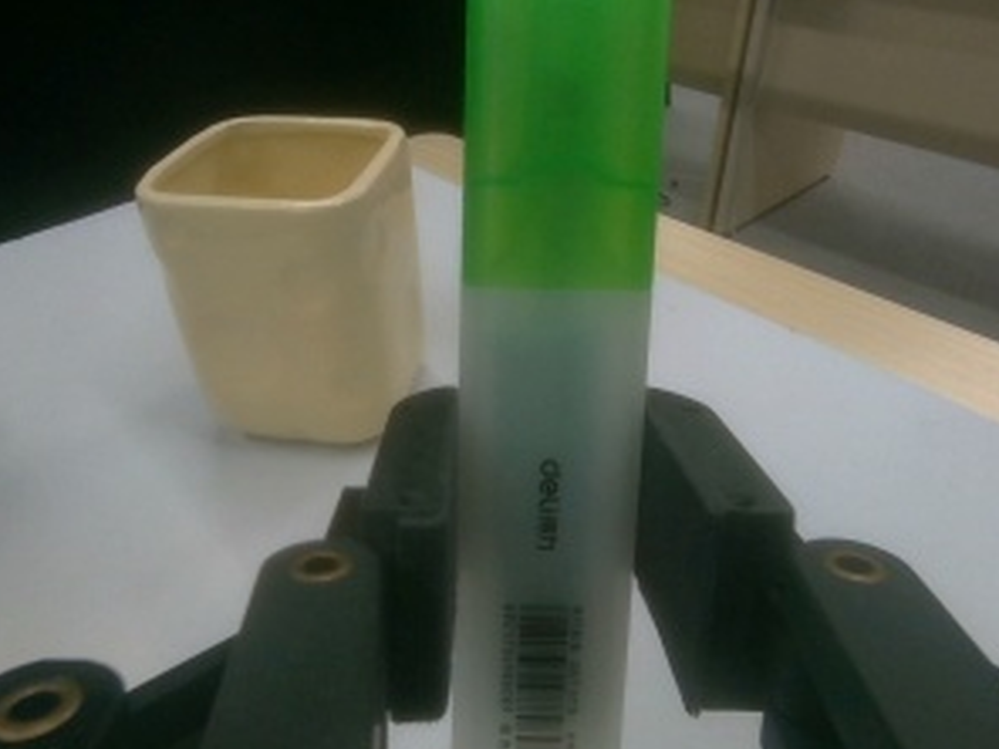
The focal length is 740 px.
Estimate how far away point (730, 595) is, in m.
0.073
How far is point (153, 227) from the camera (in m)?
0.250
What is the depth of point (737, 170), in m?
1.704
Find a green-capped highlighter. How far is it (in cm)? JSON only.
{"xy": [565, 82], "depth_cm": 7.9}
